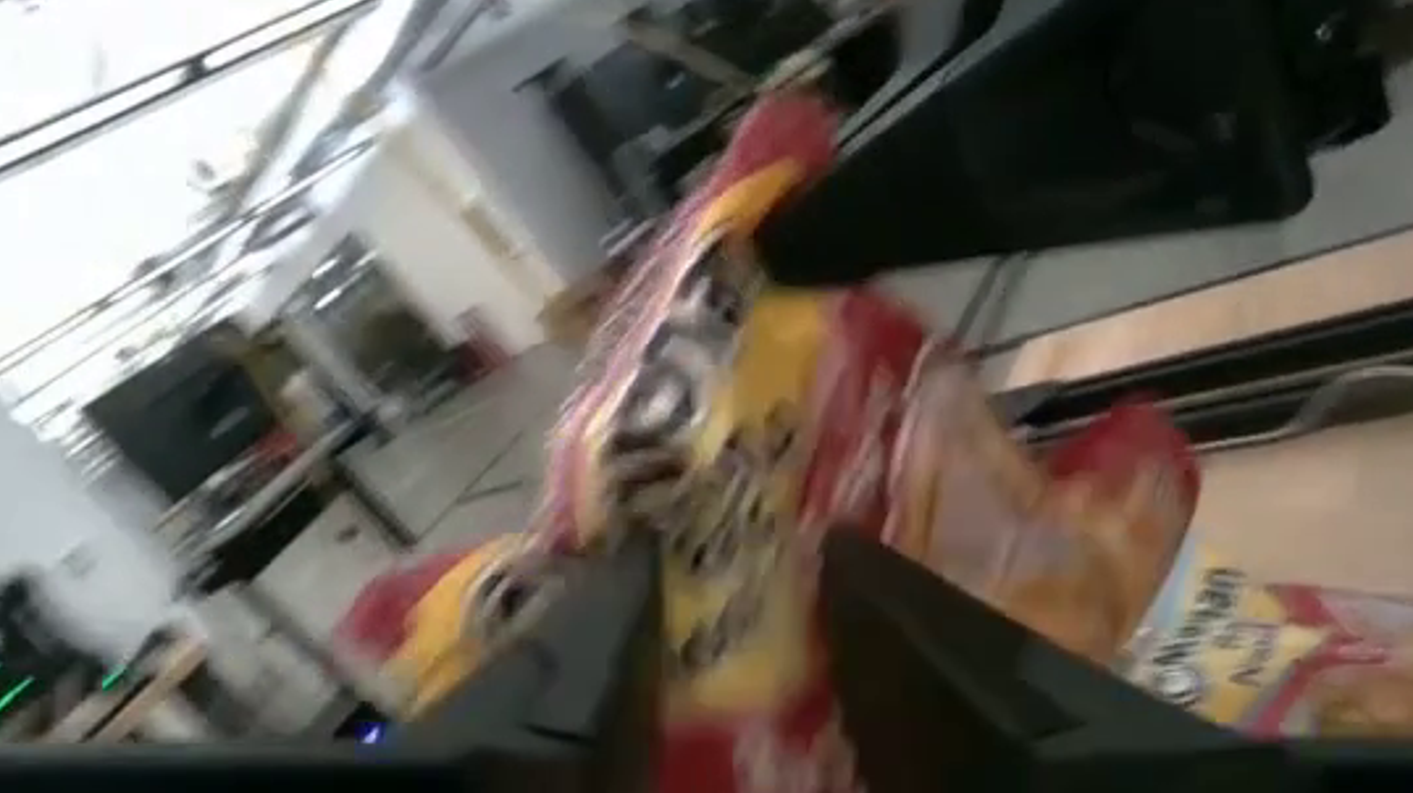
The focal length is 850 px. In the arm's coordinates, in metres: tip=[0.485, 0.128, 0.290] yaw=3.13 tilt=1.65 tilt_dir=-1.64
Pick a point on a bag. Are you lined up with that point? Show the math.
Bag: pixel (768, 450)
Spot straight below the gripper: (734, 552)
Error right in the image ≈ 0.011 m
Error up in the image ≈ 0.013 m
Image right, in the arm's axes = (cos(yaw), sin(yaw)) = (cos(3.13), sin(3.13)) = (-1.000, 0.012)
Image up, in the arm's axes = (-sin(yaw), cos(yaw)) = (-0.012, -1.000)
Move = error right × image right + error up × image up = 0.011 × (-1.000, 0.012) + 0.013 × (-0.012, -1.000) = (-0.011, -0.013) m
Goal = tip + move = (0.485, 0.128) + (-0.011, -0.013) = (0.474, 0.115) m
Distance to move = √((-0.011)² + (-0.013)²) = 0.017 m
Lined up (within 0.02 m)? 0.017 < 0.02, so yes
